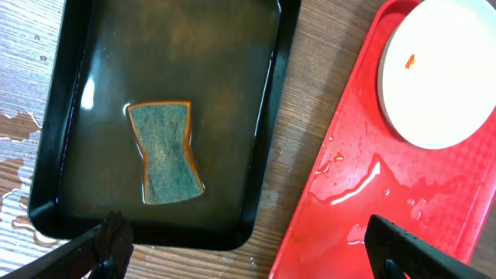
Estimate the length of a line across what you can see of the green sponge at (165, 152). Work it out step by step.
Physical size: about 9.2 cm
Edges: (158, 102), (173, 201)
Size in pixels = sqrt((173 - 158)^2 + (201 - 102)^2) = 100 px
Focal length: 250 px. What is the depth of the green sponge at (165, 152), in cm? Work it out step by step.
Distance = focal length * physical size / size in pixels = 250 * 9.2 / 100 = 23.0 cm
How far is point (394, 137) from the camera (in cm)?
32.3
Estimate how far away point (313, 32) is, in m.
0.28
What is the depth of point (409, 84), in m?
0.31
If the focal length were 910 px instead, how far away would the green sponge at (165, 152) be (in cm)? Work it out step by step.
Distance = focal length * physical size / size in pixels = 910 * 9.2 / 100 = 83.7 cm
